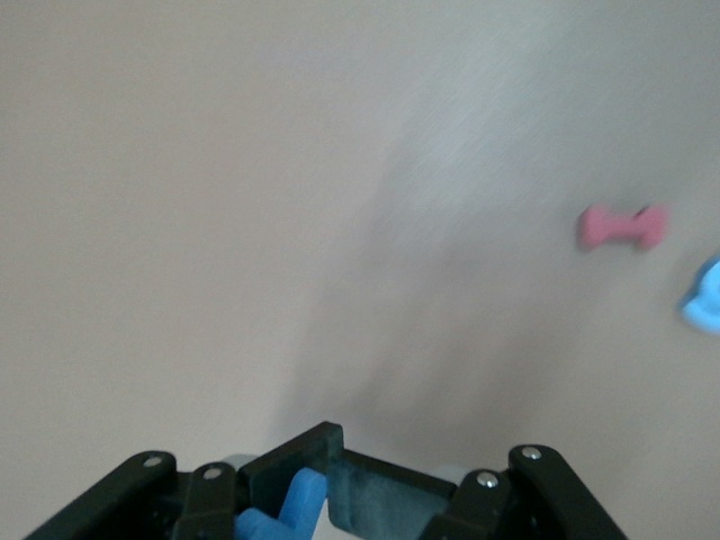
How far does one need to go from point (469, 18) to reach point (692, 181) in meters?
0.121

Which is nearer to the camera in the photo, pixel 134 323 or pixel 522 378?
pixel 522 378

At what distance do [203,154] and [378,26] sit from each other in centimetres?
10.9

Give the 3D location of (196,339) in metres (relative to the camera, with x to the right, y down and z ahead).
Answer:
(-0.090, 0.037, 0.235)

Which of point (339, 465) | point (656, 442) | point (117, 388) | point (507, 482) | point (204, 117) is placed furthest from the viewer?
point (117, 388)

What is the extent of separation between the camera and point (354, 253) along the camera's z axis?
0.706 feet

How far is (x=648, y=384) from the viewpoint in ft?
0.636

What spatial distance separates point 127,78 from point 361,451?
23.3cm

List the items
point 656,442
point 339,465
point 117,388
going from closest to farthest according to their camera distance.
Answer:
1. point 339,465
2. point 656,442
3. point 117,388

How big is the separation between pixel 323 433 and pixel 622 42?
20.1cm

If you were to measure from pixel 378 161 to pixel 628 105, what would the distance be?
112mm

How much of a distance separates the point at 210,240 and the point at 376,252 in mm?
89

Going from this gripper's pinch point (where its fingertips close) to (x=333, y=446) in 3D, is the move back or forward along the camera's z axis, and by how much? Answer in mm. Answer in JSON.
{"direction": "back", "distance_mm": 32}

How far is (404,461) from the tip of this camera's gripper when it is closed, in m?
0.072

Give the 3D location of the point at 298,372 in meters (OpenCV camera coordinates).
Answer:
(-0.033, 0.052, 0.225)

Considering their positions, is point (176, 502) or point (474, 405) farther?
point (474, 405)

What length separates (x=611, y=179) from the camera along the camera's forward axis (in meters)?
0.191

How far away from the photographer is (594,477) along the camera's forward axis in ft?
0.660

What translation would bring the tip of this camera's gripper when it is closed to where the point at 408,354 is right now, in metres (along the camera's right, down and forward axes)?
(0.033, -0.019, 0.050)

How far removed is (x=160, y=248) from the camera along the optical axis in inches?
9.27

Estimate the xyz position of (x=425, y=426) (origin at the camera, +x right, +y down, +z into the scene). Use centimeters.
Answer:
(3.1, 7.7, 21.5)

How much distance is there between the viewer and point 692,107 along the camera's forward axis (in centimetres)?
18.3

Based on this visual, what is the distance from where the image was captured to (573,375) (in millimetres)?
200

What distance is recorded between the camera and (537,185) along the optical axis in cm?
19.7

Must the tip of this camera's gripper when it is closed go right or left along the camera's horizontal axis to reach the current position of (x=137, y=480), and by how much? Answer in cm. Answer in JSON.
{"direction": "left", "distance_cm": 4.1}

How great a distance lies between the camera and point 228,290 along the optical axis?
23.0 cm
